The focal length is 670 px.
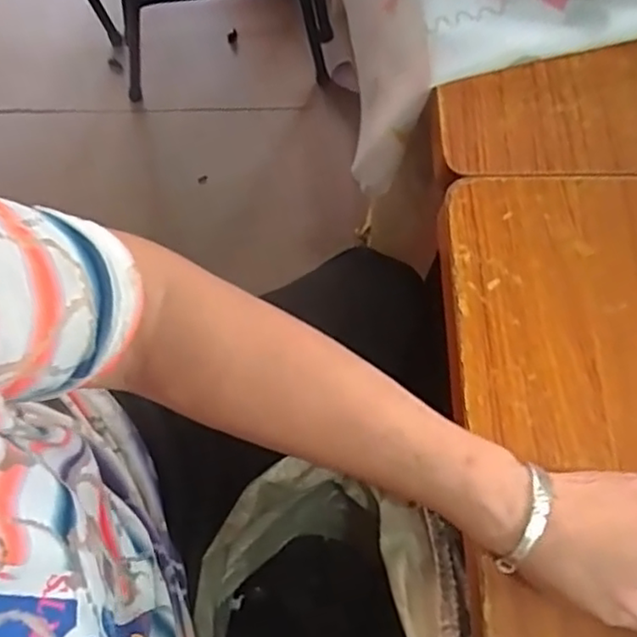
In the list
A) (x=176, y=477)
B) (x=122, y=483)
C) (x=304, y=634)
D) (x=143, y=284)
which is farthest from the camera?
(x=304, y=634)

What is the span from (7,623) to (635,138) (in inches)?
19.52

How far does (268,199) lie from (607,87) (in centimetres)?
70.3

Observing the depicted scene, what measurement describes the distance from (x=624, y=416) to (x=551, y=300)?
8.5 cm

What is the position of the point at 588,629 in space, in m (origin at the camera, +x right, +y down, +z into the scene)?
(0.151, 0.177, 0.391)

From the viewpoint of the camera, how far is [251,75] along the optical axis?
4.037 ft

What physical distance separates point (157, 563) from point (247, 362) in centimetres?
20.4

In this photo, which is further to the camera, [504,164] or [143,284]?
[504,164]

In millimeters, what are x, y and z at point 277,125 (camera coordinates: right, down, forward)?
(-78, -345, 1213)

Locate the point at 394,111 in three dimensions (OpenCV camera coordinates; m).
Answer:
(0.058, -0.165, 0.551)

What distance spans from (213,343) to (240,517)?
25.0 cm

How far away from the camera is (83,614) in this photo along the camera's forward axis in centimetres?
27.4

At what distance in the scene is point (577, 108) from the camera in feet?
1.69

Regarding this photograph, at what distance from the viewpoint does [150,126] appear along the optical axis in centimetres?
118.8

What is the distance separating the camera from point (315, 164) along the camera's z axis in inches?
44.84

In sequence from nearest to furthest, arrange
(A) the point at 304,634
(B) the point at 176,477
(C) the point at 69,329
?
(C) the point at 69,329 < (B) the point at 176,477 < (A) the point at 304,634

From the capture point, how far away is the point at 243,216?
116.5 cm

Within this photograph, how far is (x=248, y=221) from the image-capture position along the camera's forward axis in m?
1.16

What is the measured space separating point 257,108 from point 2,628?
109.7 cm

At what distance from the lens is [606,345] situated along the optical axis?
45.0 centimetres

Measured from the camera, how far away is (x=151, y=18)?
1.10 metres

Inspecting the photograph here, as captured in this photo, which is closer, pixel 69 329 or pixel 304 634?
pixel 69 329

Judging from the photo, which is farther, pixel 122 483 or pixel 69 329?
pixel 122 483
